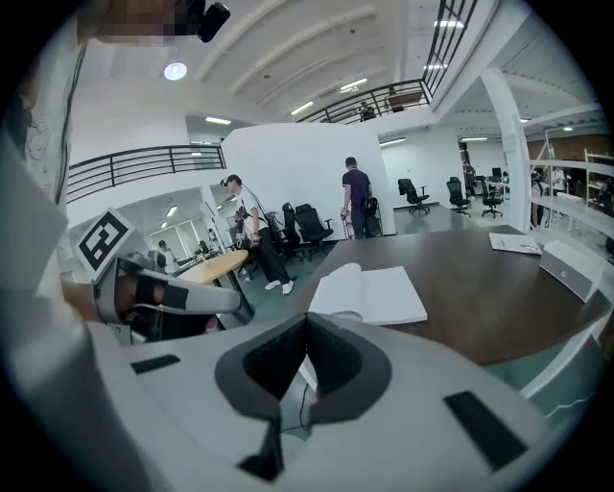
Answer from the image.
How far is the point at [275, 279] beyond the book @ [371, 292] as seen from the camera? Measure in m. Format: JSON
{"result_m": 1.97}

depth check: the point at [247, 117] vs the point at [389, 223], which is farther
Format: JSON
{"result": "point at [247, 117]"}

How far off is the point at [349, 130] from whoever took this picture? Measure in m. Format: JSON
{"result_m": 2.29}

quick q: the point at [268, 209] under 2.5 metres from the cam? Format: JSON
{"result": false}

